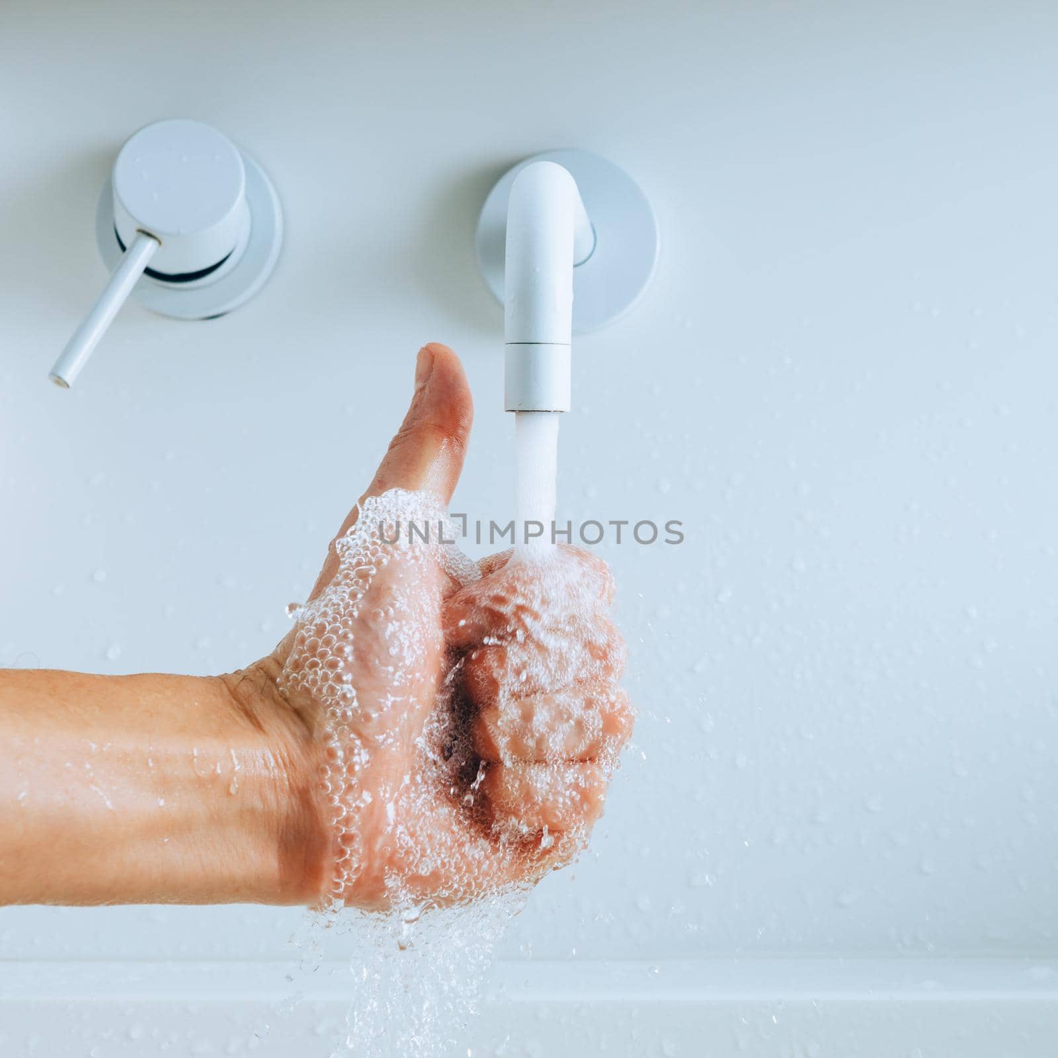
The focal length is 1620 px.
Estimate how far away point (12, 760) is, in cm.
46.1
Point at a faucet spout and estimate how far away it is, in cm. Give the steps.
Pixel: (542, 285)
Edges: (533, 410), (548, 163)
Size in the image = √((548 - 533)² + (410 - 163)²) = 247 px
True size ≈ 7.2 cm
Distance = focal length × true size / size in the image = 1620 × 7.2 / 247 = 47.2 cm
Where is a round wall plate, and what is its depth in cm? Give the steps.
Pixel: (214, 285)
Edges: (108, 268), (282, 241)
Size in the image = √((282 - 108)² + (268 - 241)²) = 176 px
True size ≈ 6.4 cm
Distance = focal length × true size / size in the image = 1620 × 6.4 / 176 = 58.9 cm
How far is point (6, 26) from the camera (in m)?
0.591
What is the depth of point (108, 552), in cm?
61.4
